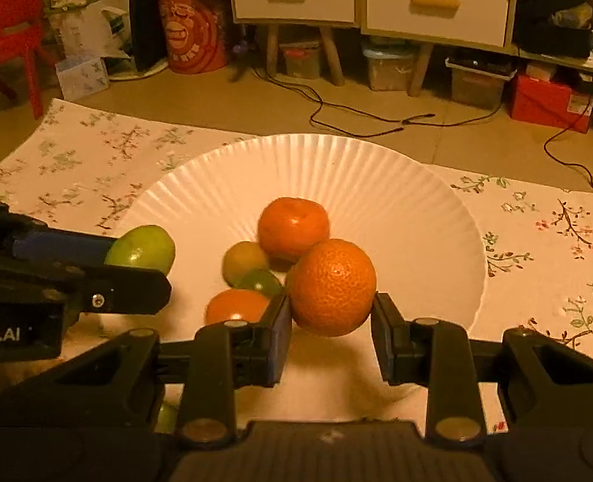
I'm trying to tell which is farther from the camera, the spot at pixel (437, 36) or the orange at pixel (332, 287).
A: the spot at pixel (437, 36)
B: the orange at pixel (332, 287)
A
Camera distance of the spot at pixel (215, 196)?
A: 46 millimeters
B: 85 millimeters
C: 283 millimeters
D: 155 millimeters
C
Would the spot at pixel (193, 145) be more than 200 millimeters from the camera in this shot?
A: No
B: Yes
B
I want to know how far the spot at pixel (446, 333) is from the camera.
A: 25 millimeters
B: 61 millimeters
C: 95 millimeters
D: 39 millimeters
C
